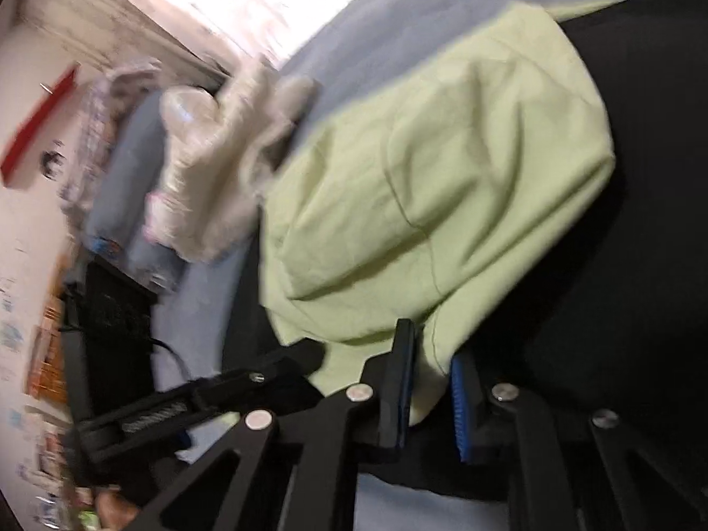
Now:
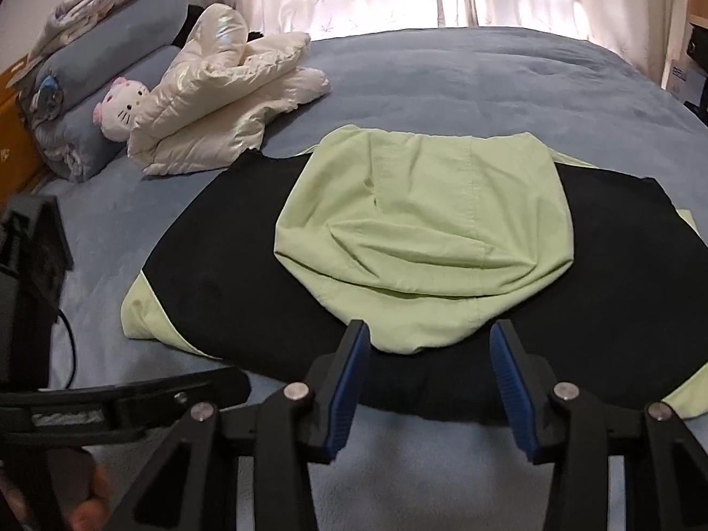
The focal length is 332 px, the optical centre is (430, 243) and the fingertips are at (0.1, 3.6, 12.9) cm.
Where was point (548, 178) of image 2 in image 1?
[551, 49]
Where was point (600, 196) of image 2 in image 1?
[655, 35]
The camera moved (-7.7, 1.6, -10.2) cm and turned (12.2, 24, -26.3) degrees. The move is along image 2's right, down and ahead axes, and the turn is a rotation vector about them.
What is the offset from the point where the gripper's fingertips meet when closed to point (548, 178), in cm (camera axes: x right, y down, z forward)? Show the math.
Match in image 1: (551, 49)
Lens distortion: too large to triangulate
Depth by eye ≈ 31.3 cm
Right of the camera ≈ 11.8 cm
Down from the camera ≈ -6.5 cm
Offset = (right, down, depth) - fingertips = (11.8, -6.5, 31.3) - (0.1, 3.6, 12.9) = (11.7, -10.1, 18.4) cm
Is that point where the fingertips would close? no
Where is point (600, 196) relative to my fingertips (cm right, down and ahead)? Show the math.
Match in image 1: (655, 35)
Lens distortion: too large to triangulate
Depth by eye ≈ 31.3 cm
Right of the camera ≈ 17.8 cm
Down from the camera ≈ -4.9 cm
Offset = (right, down, depth) - fingertips = (17.8, -4.9, 31.3) - (0.1, 3.6, 12.9) = (17.7, -8.5, 18.4) cm
Is that point where the fingertips would close? no
